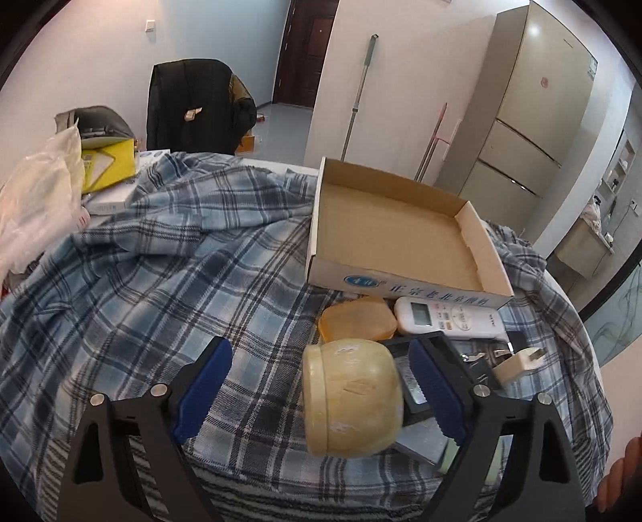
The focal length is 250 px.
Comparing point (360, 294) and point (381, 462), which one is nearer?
point (381, 462)

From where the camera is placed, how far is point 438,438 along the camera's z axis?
132 millimetres

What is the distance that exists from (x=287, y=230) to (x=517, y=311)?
12.97 inches

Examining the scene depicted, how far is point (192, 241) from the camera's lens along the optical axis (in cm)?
20.9

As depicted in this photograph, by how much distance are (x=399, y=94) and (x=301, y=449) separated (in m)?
1.66

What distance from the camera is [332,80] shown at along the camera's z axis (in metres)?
1.20

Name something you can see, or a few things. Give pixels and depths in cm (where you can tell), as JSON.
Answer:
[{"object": "white plug adapter", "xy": [520, 361], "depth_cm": 15.7}, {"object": "plastic bag", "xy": [36, 193]}, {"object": "yellow packet", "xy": [108, 165]}, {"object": "cream round jar", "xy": [352, 398], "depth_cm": 10.0}, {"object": "amber soap-like block", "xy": [357, 320], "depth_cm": 18.9}, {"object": "empty cardboard box", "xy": [397, 229], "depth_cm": 30.4}]

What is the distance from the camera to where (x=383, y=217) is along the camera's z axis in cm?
31.4

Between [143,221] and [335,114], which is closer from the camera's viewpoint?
[143,221]

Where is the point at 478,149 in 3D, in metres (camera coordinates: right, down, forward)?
(0.802, -0.616, 0.950)

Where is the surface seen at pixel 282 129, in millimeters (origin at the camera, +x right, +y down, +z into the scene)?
(-451, -1677, 2556)

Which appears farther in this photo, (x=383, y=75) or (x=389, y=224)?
(x=383, y=75)

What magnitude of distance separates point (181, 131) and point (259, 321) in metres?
1.37

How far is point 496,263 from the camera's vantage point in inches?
10.16

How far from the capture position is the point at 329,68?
1.14 m

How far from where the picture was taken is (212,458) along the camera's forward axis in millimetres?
114

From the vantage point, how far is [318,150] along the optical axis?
5.179 ft

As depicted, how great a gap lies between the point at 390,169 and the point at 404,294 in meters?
1.57
